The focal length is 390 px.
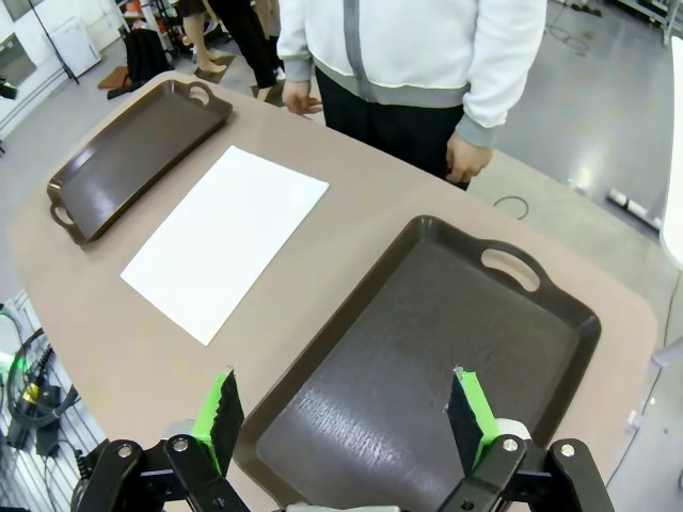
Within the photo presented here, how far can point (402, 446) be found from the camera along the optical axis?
0.384m

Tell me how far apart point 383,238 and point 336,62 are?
0.308 meters

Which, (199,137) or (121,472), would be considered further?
(199,137)

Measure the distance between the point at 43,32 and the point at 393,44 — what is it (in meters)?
3.512

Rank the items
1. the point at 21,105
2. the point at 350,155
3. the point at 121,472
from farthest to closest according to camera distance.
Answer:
the point at 21,105 > the point at 350,155 > the point at 121,472

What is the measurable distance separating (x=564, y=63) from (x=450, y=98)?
215.4cm

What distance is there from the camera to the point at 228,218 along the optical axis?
539 mm

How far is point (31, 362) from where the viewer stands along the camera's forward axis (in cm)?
61.7

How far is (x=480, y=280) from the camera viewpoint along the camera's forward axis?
45.4cm

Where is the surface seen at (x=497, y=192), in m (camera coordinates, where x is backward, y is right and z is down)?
(-1.594, 0.716, -0.332)

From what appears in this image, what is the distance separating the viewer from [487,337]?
1.372 ft

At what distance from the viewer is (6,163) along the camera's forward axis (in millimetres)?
2306

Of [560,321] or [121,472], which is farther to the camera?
[560,321]

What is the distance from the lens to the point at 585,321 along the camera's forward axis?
0.389m

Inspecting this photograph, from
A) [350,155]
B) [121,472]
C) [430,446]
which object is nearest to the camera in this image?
[121,472]

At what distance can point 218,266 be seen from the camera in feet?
1.660

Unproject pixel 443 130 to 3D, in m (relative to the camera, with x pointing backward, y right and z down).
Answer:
(-0.596, 0.177, -0.225)

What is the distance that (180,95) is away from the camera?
712 millimetres

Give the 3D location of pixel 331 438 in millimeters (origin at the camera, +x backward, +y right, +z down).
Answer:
(-410, -4, 193)

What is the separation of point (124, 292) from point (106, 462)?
0.502m

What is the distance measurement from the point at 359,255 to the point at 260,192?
177mm

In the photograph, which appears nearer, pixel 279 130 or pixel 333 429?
pixel 333 429

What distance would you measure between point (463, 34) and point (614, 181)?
154.5 cm
